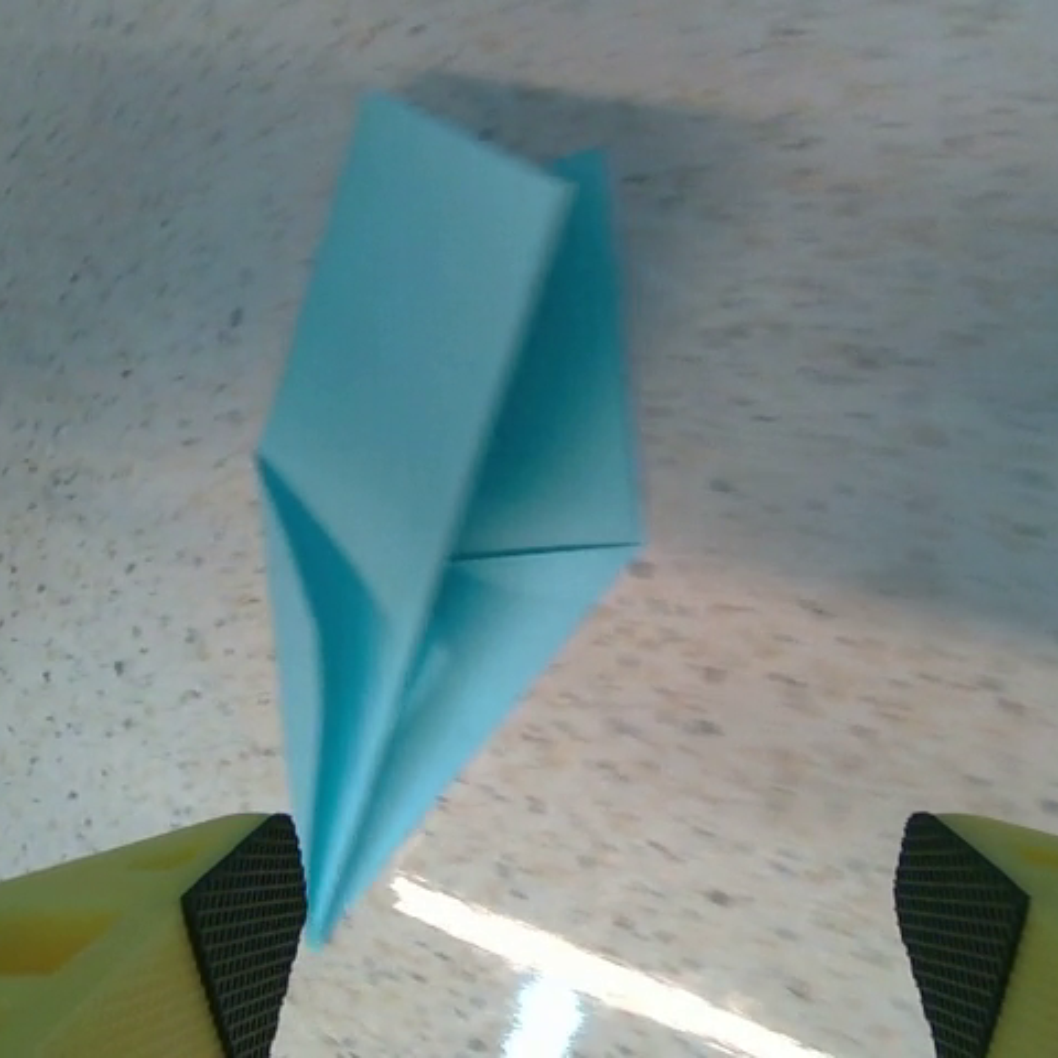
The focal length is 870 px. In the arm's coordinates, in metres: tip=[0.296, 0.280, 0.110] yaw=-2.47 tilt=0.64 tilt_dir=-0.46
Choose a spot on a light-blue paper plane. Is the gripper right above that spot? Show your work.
Light-blue paper plane: pixel (448, 463)
Where the gripper would land: (740, 744)
Error right in the image ≈ -0.047 m
Error up in the image ≈ 0.058 m
Image right, in the arm's axes = (cos(yaw), sin(yaw)) = (cos(-2.47), sin(-2.47)) = (-0.783, -0.622)
Image up, in the arm's axes = (-sin(yaw), cos(yaw)) = (0.622, -0.783)
Move = error right × image right + error up × image up = -0.047 × (-0.783, -0.622) + 0.058 × (0.622, -0.783) = (0.073, -0.016) m
Goal = tip + move = (0.296, 0.280) + (0.073, -0.016) = (0.369, 0.264) m
Distance to move = √(0.073² + (-0.016)²) = 0.075 m
Lined up (within 0.02 m)? 0.075 ≥ 0.02, so no
